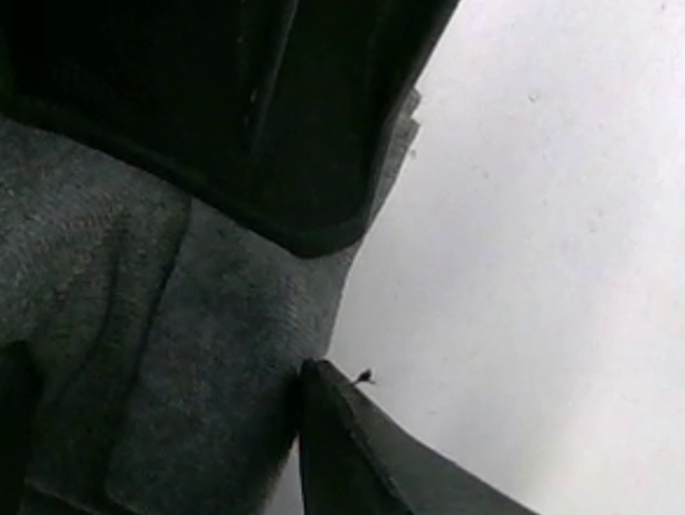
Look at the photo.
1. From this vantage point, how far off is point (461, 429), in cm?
18.1 centimeters, roughly.
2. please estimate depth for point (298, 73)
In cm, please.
Around 12.0 centimeters.
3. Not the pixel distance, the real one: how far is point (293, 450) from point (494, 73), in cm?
It comes to 9.0 centimeters.
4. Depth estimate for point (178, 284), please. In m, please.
Looks like 0.151 meters.
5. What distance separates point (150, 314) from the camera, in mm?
151 millimeters.
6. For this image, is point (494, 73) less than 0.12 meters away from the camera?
nope
